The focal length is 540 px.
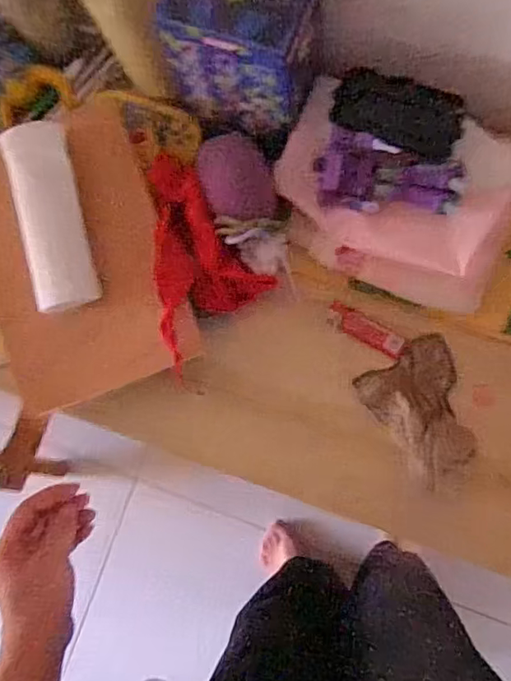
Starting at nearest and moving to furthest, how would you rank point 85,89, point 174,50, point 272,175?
point 174,50 → point 272,175 → point 85,89

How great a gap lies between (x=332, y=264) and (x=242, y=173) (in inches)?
4.71

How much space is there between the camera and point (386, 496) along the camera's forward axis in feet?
1.688

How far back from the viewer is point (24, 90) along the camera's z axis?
57.6 centimetres

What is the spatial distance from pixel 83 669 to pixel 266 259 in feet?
3.560

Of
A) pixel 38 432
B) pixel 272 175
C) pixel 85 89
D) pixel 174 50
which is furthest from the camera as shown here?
pixel 38 432

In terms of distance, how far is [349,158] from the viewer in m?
0.471

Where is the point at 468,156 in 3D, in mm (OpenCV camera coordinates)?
(177, -151, 445)

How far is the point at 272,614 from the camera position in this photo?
715 mm

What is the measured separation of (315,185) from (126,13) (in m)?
0.205

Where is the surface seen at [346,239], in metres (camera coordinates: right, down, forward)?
(0.085, -0.092, 0.497)

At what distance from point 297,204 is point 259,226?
0.139 ft

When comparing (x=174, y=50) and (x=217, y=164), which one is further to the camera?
(x=217, y=164)

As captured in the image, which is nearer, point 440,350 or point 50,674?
point 50,674

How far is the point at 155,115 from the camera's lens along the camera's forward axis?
550 millimetres

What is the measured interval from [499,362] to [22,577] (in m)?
0.460

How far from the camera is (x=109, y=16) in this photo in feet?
1.498

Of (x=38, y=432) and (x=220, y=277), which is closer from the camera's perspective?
(x=220, y=277)

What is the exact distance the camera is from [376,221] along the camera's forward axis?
0.485 m

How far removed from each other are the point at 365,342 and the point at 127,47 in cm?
34.5

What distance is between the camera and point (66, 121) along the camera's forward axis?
58.1 cm

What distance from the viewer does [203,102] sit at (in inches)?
19.76

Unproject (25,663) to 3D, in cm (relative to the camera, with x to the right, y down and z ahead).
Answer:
(-16.5, 23.2, 38.4)
